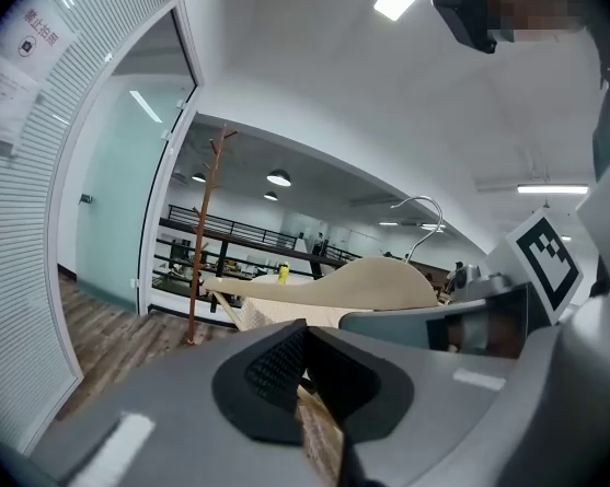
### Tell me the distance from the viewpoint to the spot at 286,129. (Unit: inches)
About 64.1 inches

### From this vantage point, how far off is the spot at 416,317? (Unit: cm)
About 9.2 centimeters

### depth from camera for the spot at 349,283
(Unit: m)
About 0.137 meters

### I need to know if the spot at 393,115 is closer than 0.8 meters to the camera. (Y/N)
N

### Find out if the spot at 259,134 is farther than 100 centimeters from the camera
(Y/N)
Y

